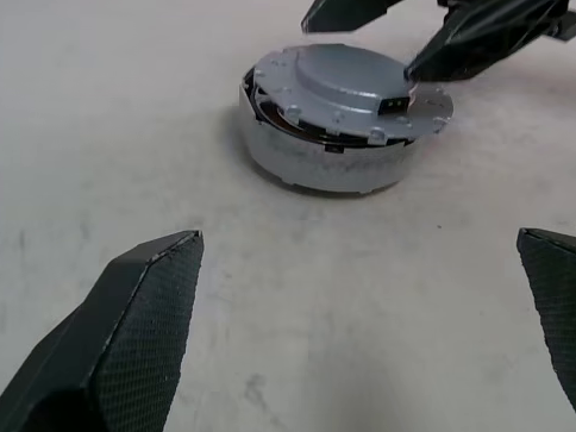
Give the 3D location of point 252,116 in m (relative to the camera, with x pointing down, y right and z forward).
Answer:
(-0.044, -0.015, 0.207)

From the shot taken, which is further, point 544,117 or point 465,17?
point 544,117

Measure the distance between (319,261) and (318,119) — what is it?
0.196 feet

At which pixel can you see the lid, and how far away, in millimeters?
[346,88], 203 millimeters

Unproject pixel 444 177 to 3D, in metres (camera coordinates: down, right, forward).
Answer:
(-0.019, 0.080, 0.236)

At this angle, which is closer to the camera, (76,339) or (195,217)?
(76,339)

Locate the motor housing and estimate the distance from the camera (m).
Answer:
[320, 152], 0.195 m

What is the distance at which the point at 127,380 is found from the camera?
2.59 inches

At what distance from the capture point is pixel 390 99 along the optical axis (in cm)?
19.9

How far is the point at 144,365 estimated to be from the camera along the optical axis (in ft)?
0.232

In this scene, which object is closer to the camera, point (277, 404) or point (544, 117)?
point (277, 404)

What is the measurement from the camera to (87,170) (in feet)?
0.692

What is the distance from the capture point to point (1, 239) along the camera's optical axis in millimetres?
178

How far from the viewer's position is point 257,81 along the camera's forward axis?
21.7cm

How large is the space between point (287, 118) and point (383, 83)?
47 mm

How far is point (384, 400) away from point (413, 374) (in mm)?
14

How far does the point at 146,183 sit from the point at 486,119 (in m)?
0.203

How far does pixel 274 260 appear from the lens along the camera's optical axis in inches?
7.31

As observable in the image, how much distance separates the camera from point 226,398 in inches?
5.63
